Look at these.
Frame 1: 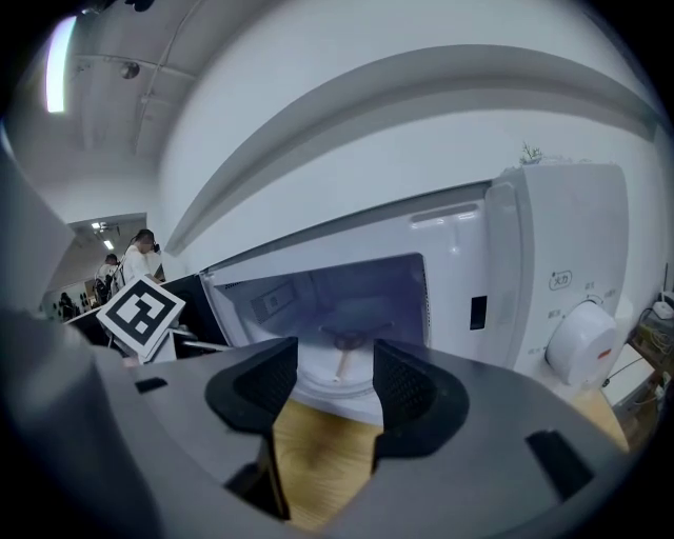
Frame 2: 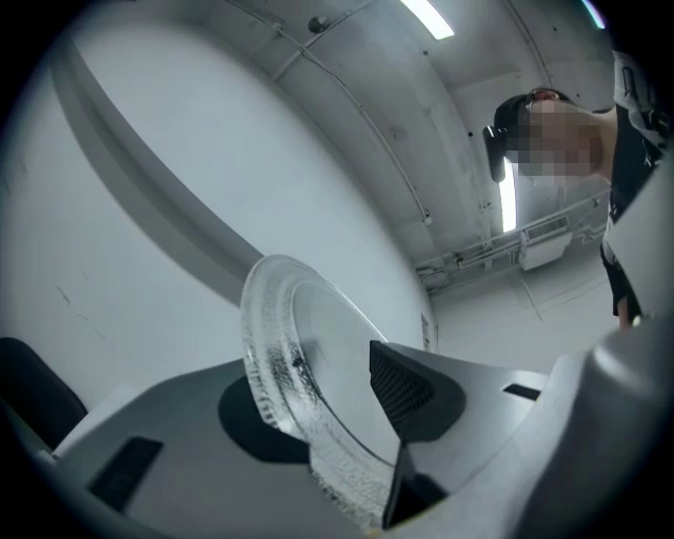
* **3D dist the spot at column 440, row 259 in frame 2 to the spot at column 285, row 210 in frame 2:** 241.3 cm.
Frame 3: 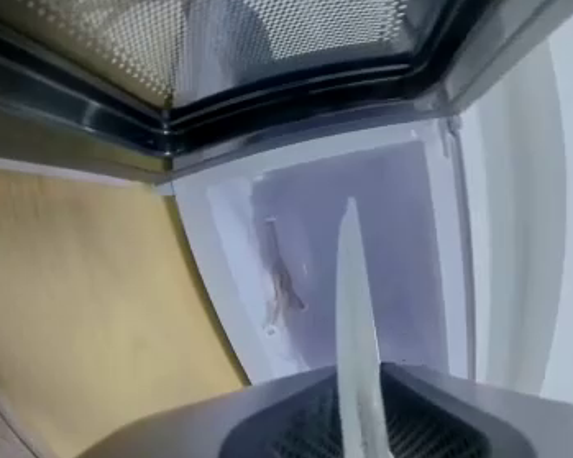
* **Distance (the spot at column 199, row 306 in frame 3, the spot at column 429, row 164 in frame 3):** 22.9 cm.
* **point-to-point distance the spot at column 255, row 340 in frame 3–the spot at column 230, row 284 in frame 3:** 5.8 cm.
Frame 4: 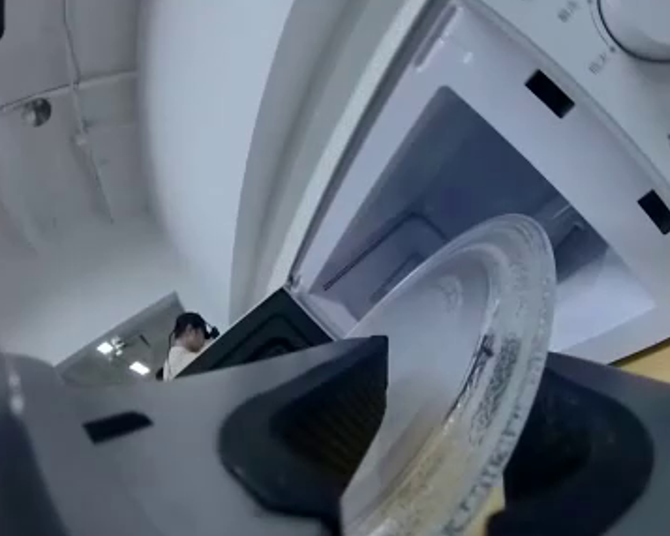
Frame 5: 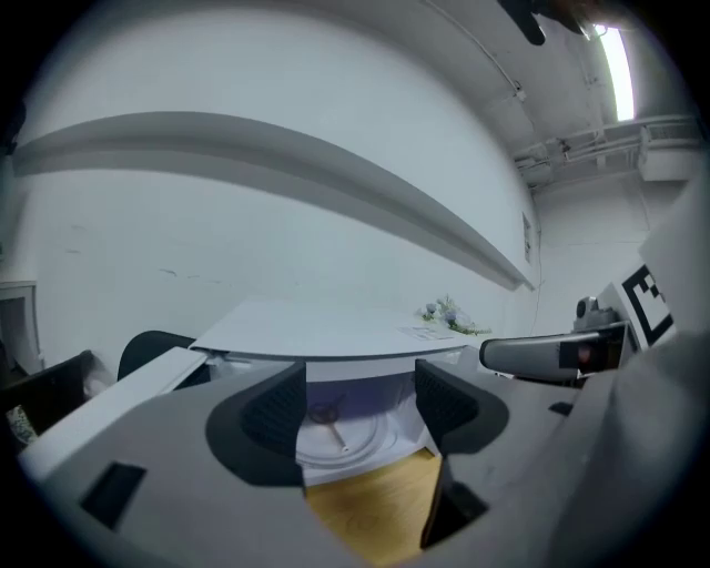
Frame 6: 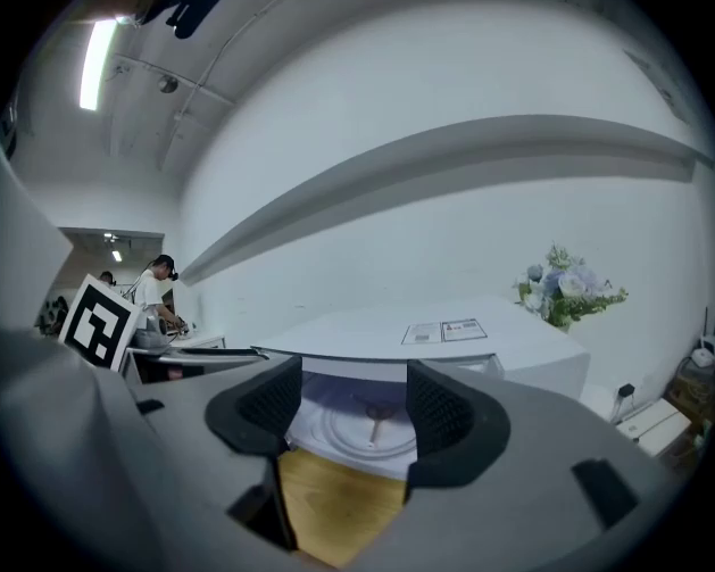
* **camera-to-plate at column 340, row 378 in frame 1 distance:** 20.6 cm.
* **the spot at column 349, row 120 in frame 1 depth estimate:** 47.8 cm.
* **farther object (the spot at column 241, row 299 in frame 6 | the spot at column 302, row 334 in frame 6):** The spot at column 241, row 299 in frame 6.
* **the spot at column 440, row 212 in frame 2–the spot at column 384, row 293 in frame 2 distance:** 158.0 cm.
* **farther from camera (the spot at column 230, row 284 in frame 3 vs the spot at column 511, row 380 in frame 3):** The spot at column 511, row 380 in frame 3.
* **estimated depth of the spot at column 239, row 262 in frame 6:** 108.8 cm.
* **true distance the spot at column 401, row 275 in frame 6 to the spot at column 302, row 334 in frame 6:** 42.8 cm.
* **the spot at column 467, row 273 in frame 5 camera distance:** 103.3 cm.
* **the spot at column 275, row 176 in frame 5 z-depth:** 51.9 cm.
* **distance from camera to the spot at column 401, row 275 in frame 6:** 61.6 cm.
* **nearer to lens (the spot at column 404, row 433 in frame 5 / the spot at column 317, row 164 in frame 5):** The spot at column 404, row 433 in frame 5.
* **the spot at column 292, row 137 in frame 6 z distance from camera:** 60.3 cm.
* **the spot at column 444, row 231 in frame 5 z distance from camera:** 89.8 cm.
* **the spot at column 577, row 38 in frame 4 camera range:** 4.9 cm.
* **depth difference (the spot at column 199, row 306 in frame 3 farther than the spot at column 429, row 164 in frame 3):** 6.1 cm.
